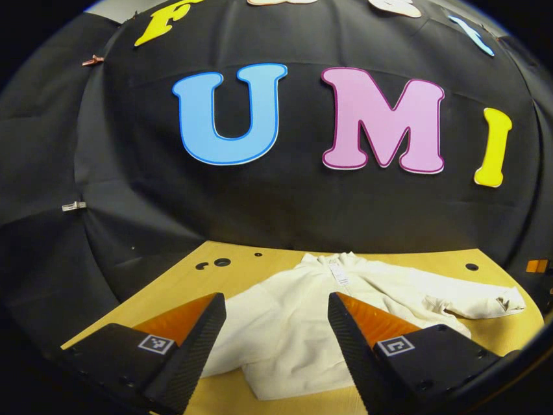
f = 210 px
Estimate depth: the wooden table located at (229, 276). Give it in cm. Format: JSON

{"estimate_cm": 53.7}

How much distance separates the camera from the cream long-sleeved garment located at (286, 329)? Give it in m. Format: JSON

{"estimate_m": 0.320}

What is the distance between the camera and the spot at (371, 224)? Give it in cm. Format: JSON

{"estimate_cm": 52.3}

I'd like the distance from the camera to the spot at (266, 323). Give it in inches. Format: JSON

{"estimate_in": 13.4}

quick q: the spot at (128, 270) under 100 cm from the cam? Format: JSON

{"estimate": true}

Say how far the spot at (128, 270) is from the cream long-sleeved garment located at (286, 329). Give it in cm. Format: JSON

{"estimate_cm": 70.4}

